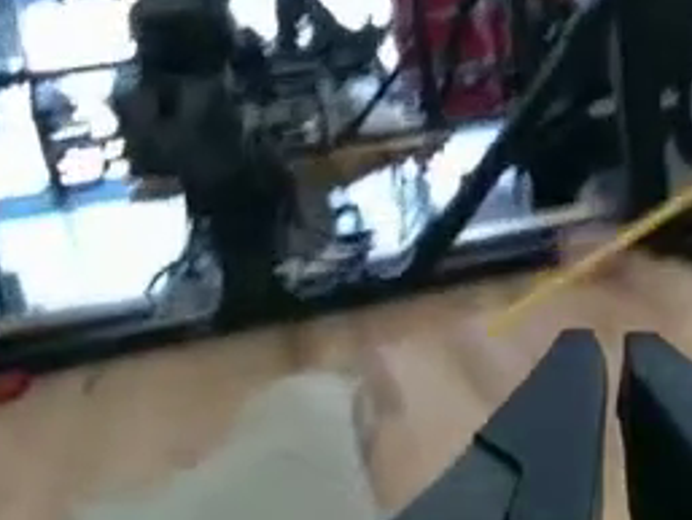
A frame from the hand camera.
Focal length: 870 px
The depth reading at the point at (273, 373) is 26.6 in.
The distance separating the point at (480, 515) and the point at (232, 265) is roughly 28.3 in.
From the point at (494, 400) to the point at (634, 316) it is 6.0 in.
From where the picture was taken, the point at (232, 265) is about 30.4 in away.
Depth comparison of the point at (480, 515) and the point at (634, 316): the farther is the point at (634, 316).
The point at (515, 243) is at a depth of 31.7 in.
